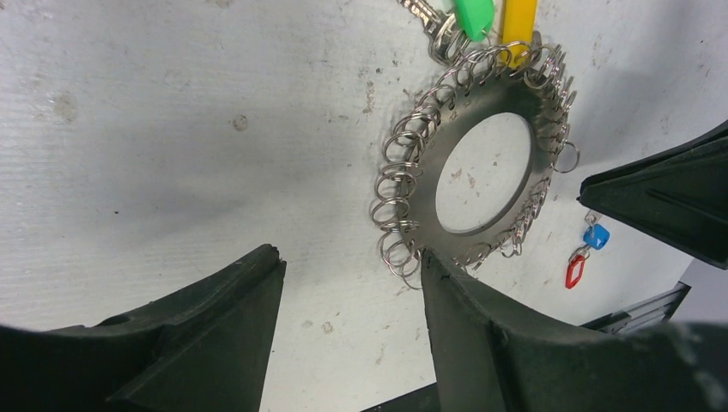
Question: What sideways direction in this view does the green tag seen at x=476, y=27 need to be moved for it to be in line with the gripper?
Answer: Left

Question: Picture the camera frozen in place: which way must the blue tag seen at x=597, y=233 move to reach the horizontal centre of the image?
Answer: Left

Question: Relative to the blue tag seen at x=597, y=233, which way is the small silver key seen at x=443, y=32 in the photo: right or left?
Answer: Left

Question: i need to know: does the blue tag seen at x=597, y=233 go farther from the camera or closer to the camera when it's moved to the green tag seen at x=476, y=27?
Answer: Closer

